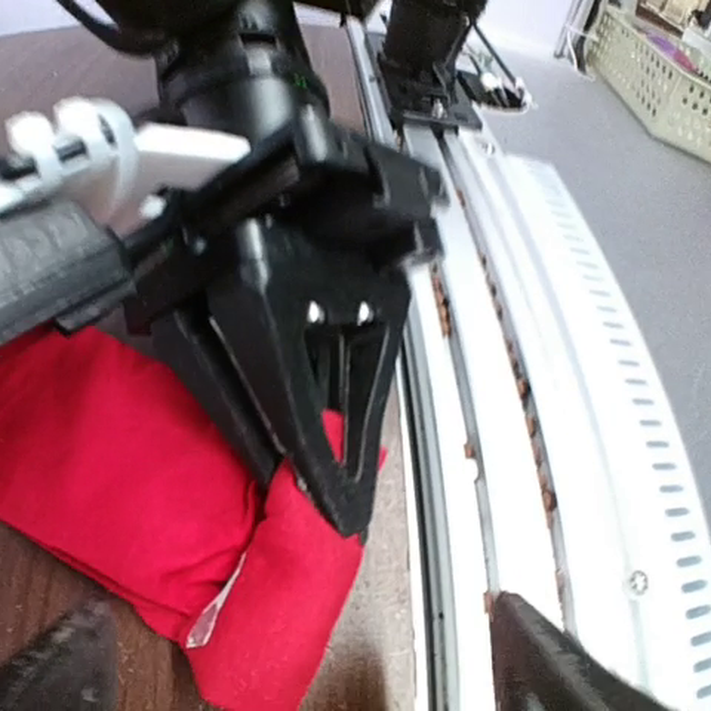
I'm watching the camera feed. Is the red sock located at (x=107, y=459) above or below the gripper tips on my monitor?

above

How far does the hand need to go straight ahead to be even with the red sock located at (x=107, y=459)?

2.4in

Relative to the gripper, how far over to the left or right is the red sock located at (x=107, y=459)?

2.5in left

